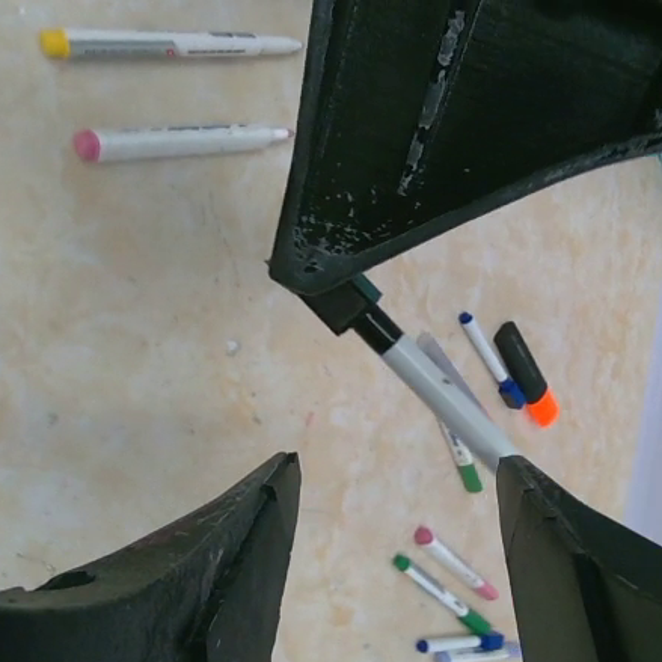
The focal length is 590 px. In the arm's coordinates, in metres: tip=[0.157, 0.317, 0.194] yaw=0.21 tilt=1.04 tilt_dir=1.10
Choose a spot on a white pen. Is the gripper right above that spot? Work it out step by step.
White pen: pixel (58, 41)
Where the gripper would land: (114, 371)
Offset right in the picture ≈ -0.018 m
Offset up in the picture ≈ 0.137 m
Picture right, in the arm's axes = (cos(yaw), sin(yaw)) = (cos(0.21), sin(0.21)) = (0.978, 0.208)
Picture up, in the arm's axes = (-sin(yaw), cos(yaw)) = (-0.208, 0.978)
Move = offset right · picture right + offset up · picture up = -0.018 · (0.978, 0.208) + 0.137 · (-0.208, 0.978) = (-0.046, 0.130) m
Goal = tip + move = (0.157, 0.317) + (-0.046, 0.130) = (0.111, 0.447) m
Distance to move = √((-0.046)² + 0.130²) = 0.138 m
Lined up (within 0.02 m)? 0.138 ≥ 0.02, so no
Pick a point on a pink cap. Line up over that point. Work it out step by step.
Pink cap: pixel (85, 142)
Where the gripper would land: (114, 371)
Offset right in the picture ≈ -0.010 m
Offset up in the picture ≈ 0.099 m
Picture right, in the arm's axes = (cos(yaw), sin(yaw)) = (cos(0.21), sin(0.21)) = (0.978, 0.208)
Picture up, in the arm's axes = (-sin(yaw), cos(yaw)) = (-0.208, 0.978)
Move = offset right · picture right + offset up · picture up = -0.010 · (0.978, 0.208) + 0.099 · (-0.208, 0.978) = (-0.030, 0.095) m
Goal = tip + move = (0.157, 0.317) + (-0.030, 0.095) = (0.127, 0.412) m
Distance to move = √((-0.030)² + 0.095²) = 0.100 m
Already lined up (within 0.02 m)? 0.100 ≥ 0.02, so no
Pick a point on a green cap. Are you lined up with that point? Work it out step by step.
Green cap: pixel (477, 625)
Where the gripper would land: (114, 371)
Offset right in the picture ≈ 0.272 m
Offset up in the picture ≈ -0.241 m
Picture right, in the arm's axes = (cos(yaw), sin(yaw)) = (cos(0.21), sin(0.21)) = (0.978, 0.208)
Picture up, in the arm's axes = (-sin(yaw), cos(yaw)) = (-0.208, 0.978)
Move = offset right · picture right + offset up · picture up = 0.272 · (0.978, 0.208) + (-0.241) · (-0.208, 0.978) = (0.316, -0.179) m
Goal = tip + move = (0.157, 0.317) + (0.316, -0.179) = (0.473, 0.138) m
Distance to move = √(0.316² + (-0.179)²) = 0.363 m
Lined up (within 0.02 m)? 0.363 ≥ 0.02, so no
